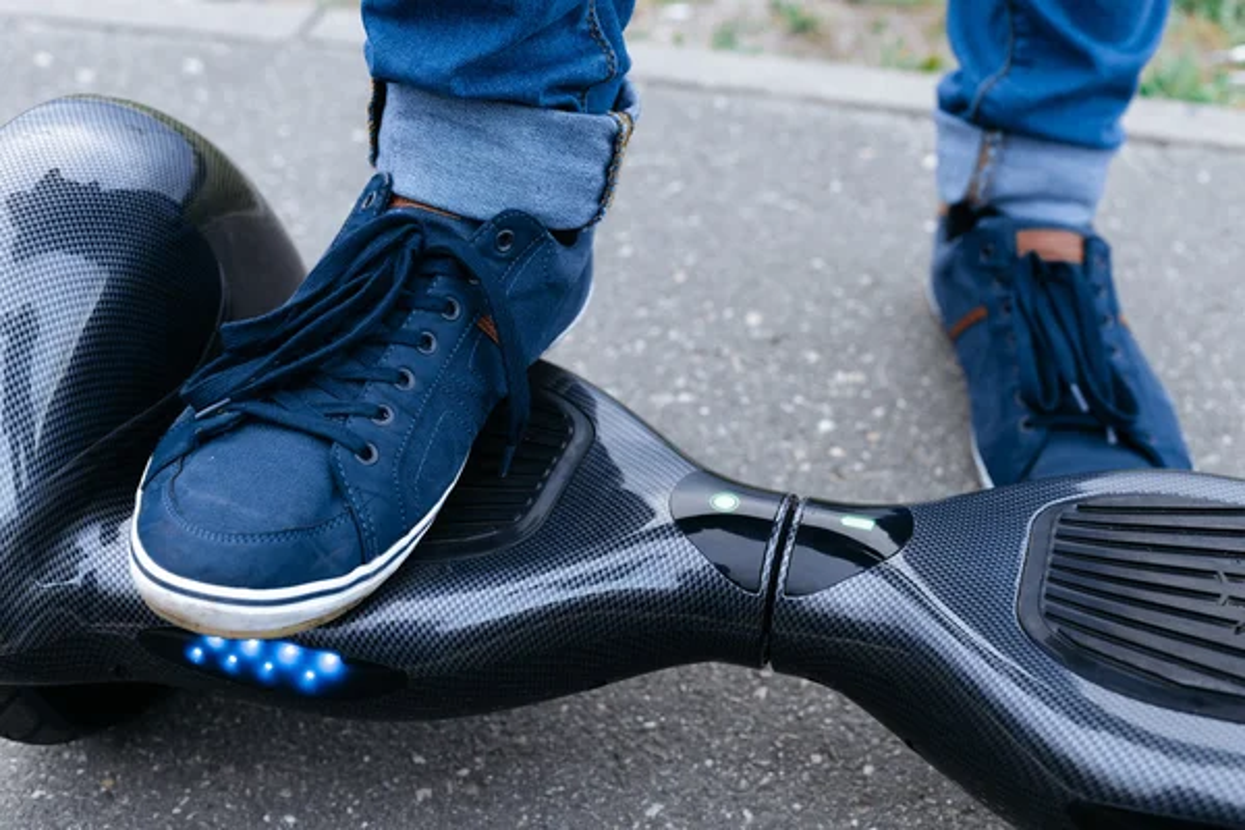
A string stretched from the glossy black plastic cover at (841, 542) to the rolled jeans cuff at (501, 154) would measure 22.4 cm.
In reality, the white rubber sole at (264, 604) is 10.6 cm wide.
